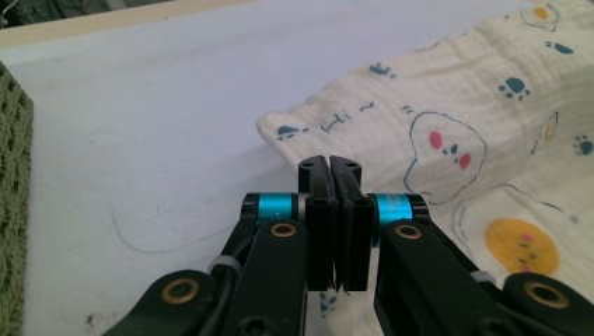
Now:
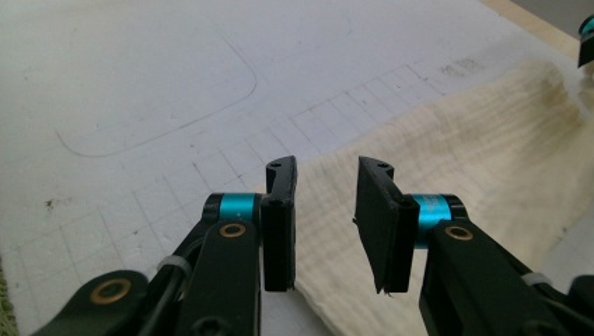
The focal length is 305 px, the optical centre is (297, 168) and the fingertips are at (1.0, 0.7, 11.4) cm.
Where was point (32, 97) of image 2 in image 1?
[95, 165]
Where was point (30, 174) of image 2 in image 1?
[75, 272]
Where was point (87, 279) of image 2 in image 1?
out of view
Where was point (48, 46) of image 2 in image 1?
[120, 103]
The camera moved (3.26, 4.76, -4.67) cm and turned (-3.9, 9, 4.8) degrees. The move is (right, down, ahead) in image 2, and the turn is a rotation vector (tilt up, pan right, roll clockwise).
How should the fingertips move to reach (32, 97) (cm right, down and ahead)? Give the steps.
In image 1: (95, 165)
Lens distortion: small
With the camera's turn undone = (95, 165) rotated by (3.9, -9, -4.8) degrees = (17, 164)
Shift in y = 164 - 97 = 67 px
Pixels from centre = 164 - 168 = -4 px
Depth = (focal length * move down - pixels from centre * move ahead) / shift = (305 * 4.76 - (-4) * (-4.67)) / 67 = (1451.8 - 18.68) / 67 = 1433.12 / 67 = 21.4 cm
Right of the camera: about -18.8 cm
Down from the camera: about -5.0 cm
From the fingertips = (right, down, depth) - fingertips = (-18.8, -5.0, 21.4) - (1.0, 0.7, 11.4) = (-19.8, -5.7, 10.0) cm
Between the fingers? no
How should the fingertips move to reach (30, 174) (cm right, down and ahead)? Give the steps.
In image 1: (75, 272)
Lens distortion: small
With the camera's turn undone = (75, 272) rotated by (3.9, -9, -4.8) degrees = (9, 284)
Shift in y = 284 - 174 = 110 px
Pixels from centre = 284 - 168 = 116 px
Depth = (focal length * move down - pixels from centre * move ahead) / shift = (305 * 4.76 - 116 * (-4.67)) / 110 = (1451.8 - (-541.72)) / 110 = 1993.52 / 110 = 18.1 cm
Right of the camera: about -16.0 cm
Down from the camera: about 0.4 cm
From the fingertips = (right, down, depth) - fingertips = (-16.0, 0.4, 18.1) - (1.0, 0.7, 11.4) = (-17.0, -0.3, 6.7) cm
Between the fingers? no
